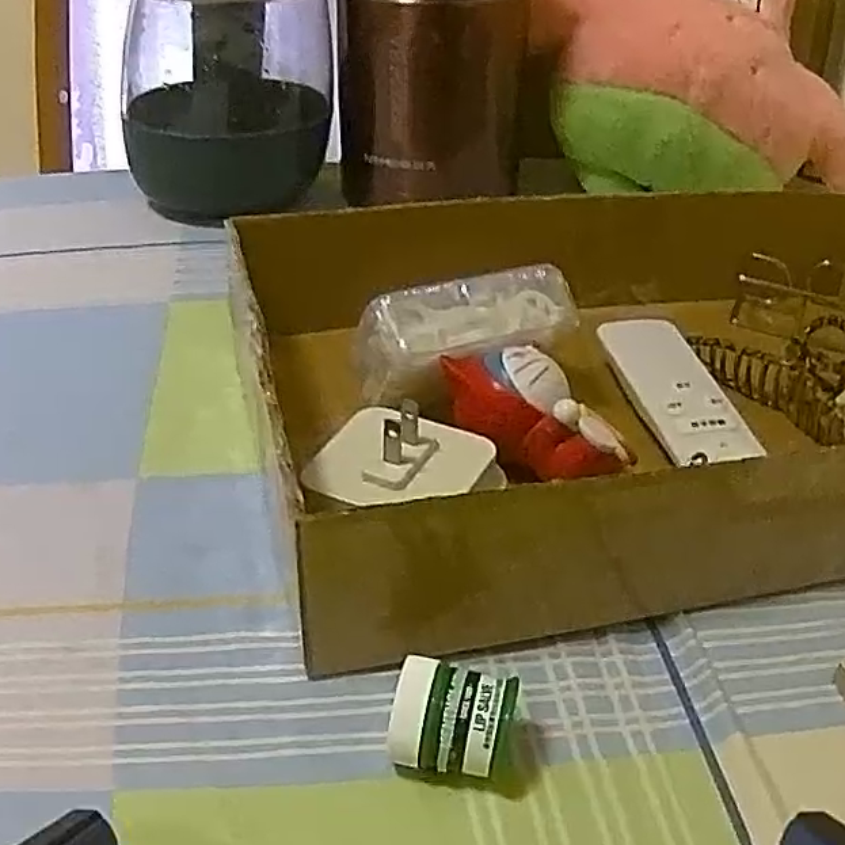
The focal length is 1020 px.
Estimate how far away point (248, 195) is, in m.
0.538
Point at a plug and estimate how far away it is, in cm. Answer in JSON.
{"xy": [400, 456], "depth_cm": 33.3}
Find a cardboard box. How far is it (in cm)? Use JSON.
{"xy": [697, 541], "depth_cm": 31.1}
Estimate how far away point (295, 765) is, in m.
0.284
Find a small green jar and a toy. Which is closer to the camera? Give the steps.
Small green jar: pixel (457, 718), depth ≈ 26.8 cm
Toy: pixel (539, 404), depth ≈ 35.9 cm
Comparison: 26.8 < 35.9
Answer: small green jar
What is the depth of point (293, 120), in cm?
53.3
